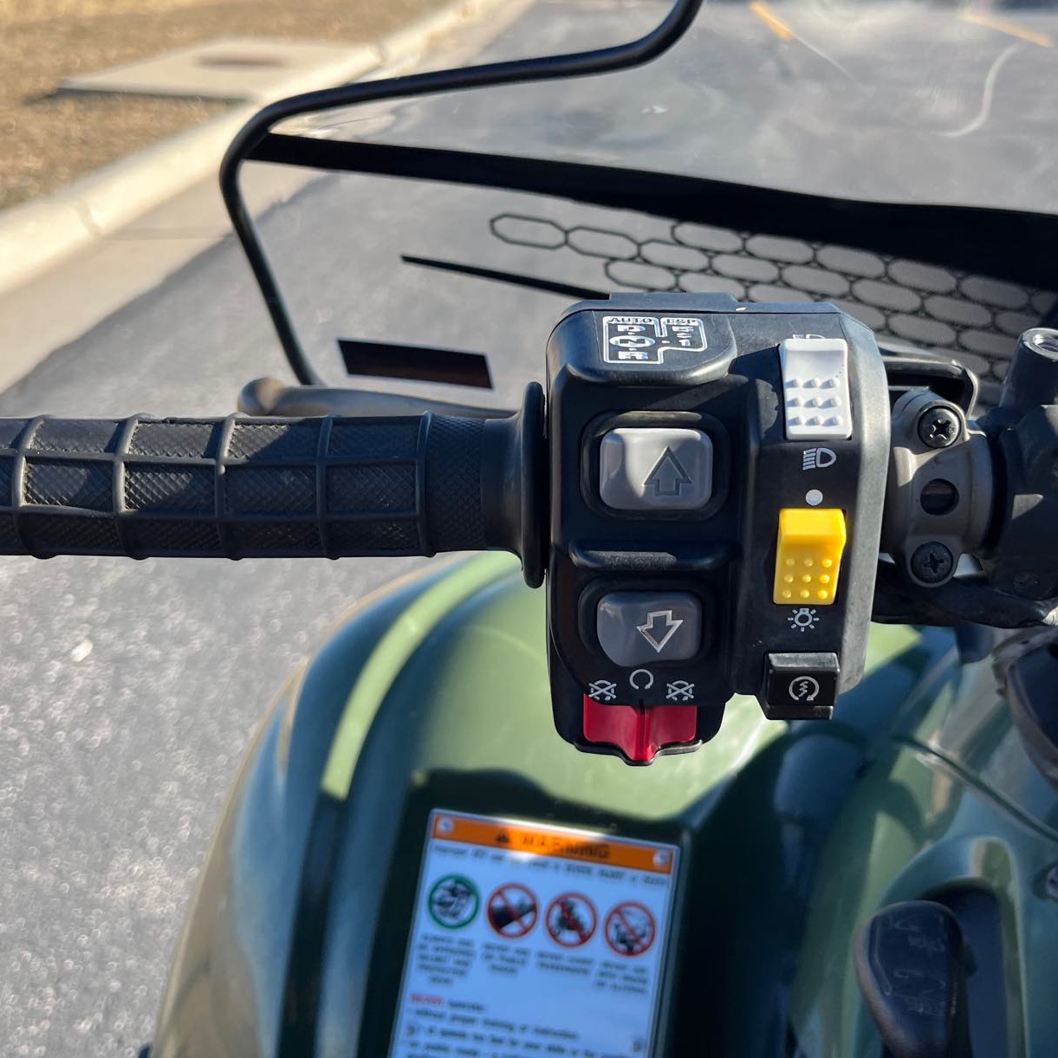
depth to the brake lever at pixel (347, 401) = 0.48 m
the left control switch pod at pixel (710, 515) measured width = 0.06 m
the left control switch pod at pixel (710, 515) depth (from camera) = 0.34 m
